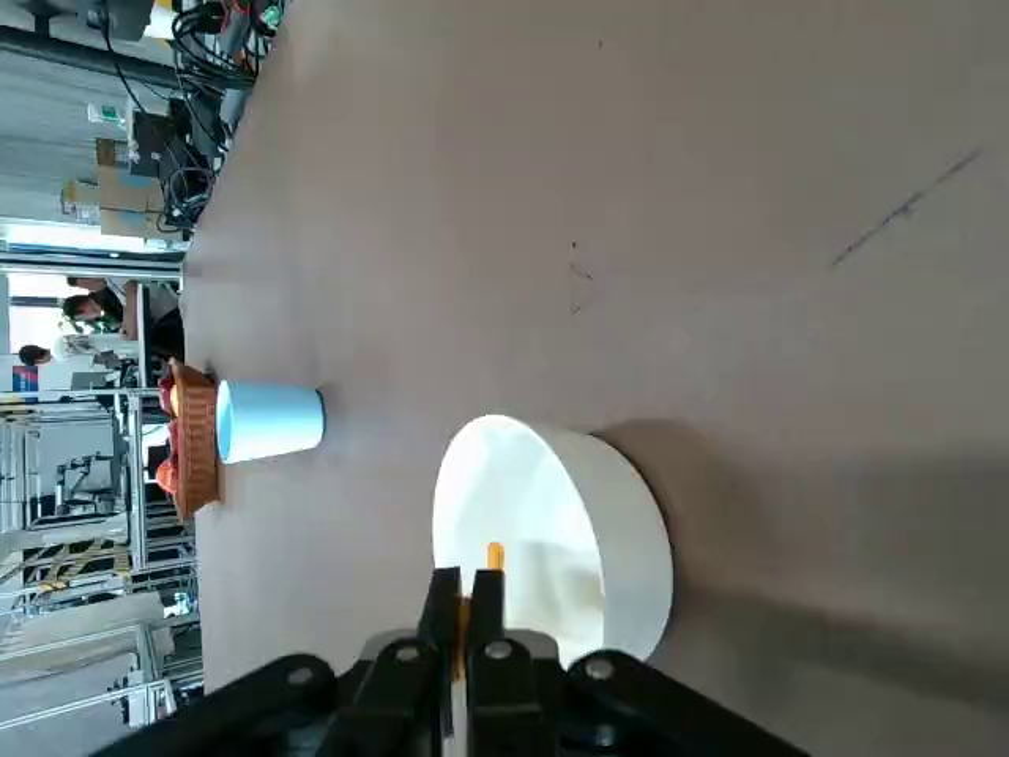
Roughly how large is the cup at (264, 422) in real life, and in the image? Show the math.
Actual size ≈ 9.9 cm
Edges: (216, 422), (323, 422)
Apparent size = 323 − 216 = 107 px
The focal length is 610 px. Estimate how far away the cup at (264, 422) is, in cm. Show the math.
Depth = focal length × actual size ÷ apparent size = 610 × 9.9 ÷ 107 = 56.4 cm
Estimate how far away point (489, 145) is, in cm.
32.2
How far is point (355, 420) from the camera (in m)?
0.50
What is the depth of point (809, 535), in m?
0.18
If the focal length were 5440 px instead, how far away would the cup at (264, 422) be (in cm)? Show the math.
Depth = focal length × actual size ÷ apparent size = 5440 × 9.9 ÷ 107 = 503.3 cm
